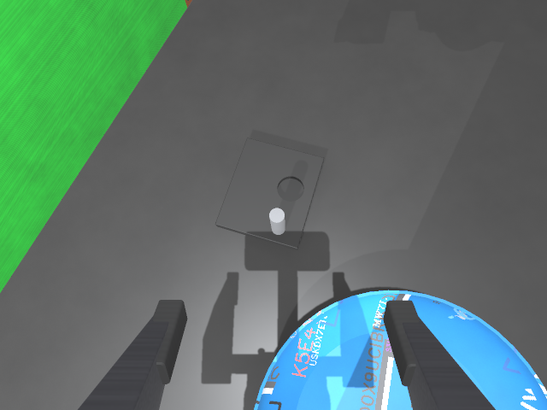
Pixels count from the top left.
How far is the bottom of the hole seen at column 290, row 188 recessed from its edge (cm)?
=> 0.5 centimeters.
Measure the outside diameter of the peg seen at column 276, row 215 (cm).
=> 1.1 centimeters.
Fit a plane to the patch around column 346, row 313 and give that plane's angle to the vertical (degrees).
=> 49°.
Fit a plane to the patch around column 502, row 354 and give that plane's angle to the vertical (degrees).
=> 42°.
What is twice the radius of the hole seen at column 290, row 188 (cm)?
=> 2.3 centimeters.
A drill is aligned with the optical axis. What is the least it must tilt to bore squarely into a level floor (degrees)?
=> 18°.
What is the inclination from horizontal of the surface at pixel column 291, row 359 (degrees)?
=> 41°.
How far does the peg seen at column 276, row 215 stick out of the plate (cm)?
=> 3.8 centimeters.
